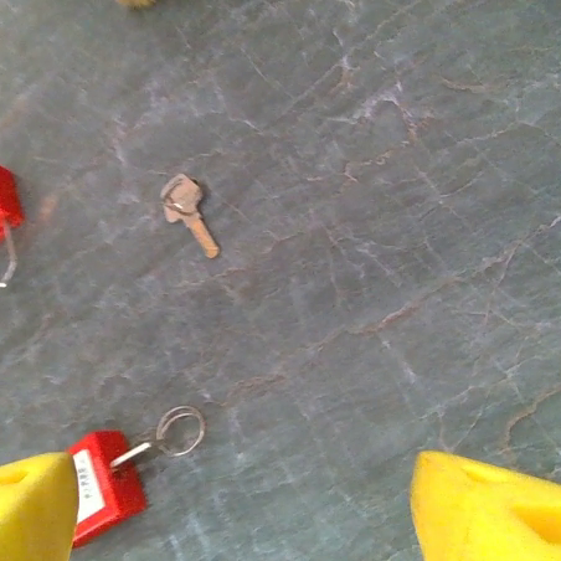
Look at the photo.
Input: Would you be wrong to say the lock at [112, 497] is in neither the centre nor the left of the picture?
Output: yes
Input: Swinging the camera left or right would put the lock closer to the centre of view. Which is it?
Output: left
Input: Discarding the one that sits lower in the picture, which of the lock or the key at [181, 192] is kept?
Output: the key
